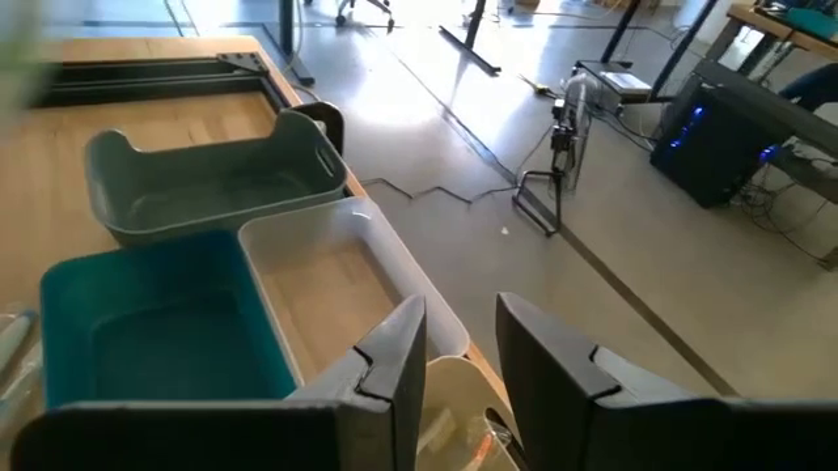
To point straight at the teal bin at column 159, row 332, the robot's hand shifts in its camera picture down.
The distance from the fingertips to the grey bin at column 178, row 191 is 432 millimetres.
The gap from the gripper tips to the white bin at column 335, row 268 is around 328 millimetres.
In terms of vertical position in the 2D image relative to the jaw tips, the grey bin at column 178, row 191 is further up.
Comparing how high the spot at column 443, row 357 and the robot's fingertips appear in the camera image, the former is lower.
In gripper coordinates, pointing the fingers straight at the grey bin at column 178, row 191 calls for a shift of 270 millimetres left and 57 millimetres down.
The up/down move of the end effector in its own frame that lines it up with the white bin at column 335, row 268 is 124 millimetres down.
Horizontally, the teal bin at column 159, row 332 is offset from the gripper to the left.
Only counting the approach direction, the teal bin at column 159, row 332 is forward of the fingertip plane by 195 millimetres.
